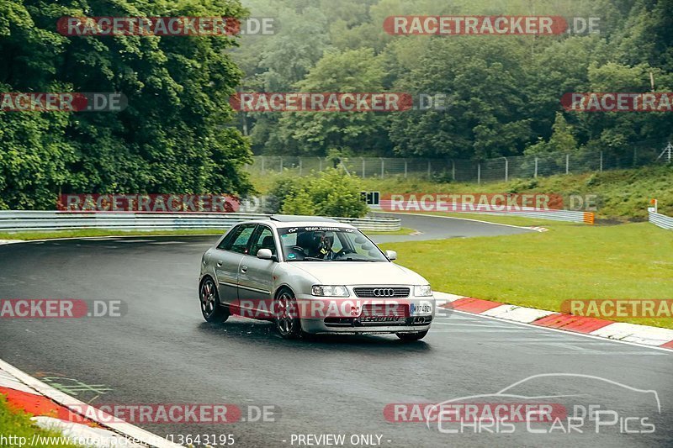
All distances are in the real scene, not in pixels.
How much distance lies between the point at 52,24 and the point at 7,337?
3074 cm

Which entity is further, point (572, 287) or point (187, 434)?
point (572, 287)

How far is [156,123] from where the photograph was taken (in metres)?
48.2

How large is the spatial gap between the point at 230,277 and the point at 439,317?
378 centimetres

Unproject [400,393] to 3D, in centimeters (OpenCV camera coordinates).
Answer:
(61, 162, 923)

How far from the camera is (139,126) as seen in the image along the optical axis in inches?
1885

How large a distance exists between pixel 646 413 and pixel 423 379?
2346 mm

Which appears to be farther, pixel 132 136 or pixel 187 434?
pixel 132 136

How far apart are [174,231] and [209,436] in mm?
36953

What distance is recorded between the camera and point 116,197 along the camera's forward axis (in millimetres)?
45625

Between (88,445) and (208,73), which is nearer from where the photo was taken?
(88,445)

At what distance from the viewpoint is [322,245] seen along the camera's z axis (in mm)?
13602

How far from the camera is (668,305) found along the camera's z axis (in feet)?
57.6

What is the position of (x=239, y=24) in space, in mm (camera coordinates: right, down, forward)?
(-5372, -11023, 53562)

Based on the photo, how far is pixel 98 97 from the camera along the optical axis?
4506 cm

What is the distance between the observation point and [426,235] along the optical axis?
155 feet

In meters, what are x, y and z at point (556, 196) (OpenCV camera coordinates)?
(17.77, -2.24, 78.25)

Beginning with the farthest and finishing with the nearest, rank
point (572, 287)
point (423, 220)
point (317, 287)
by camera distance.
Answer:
point (423, 220) → point (572, 287) → point (317, 287)

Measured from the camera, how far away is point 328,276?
1235cm

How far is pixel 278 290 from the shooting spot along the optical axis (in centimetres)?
1283

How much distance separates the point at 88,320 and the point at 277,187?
152 ft

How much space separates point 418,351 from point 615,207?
6363cm

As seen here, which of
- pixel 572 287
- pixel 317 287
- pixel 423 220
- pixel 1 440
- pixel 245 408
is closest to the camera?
pixel 1 440
